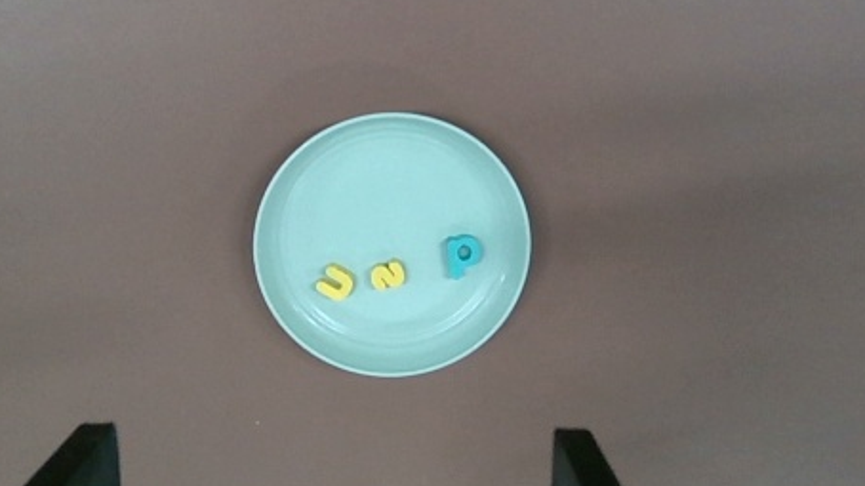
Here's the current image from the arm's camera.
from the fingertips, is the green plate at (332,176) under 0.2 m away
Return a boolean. false
